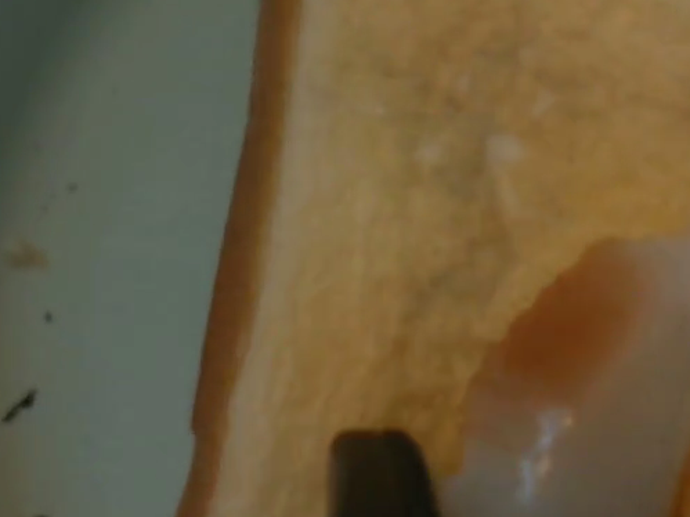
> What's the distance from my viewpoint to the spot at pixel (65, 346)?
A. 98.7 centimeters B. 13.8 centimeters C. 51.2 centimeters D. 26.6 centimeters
B.
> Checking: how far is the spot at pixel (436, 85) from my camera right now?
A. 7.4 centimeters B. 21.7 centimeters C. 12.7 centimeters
C.
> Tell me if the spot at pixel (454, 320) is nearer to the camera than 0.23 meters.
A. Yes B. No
A.
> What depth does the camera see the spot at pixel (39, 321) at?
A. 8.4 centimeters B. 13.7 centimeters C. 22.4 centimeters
B.
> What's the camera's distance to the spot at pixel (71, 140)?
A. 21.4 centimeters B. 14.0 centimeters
B.
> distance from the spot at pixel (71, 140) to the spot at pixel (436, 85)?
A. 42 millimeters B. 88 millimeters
A.
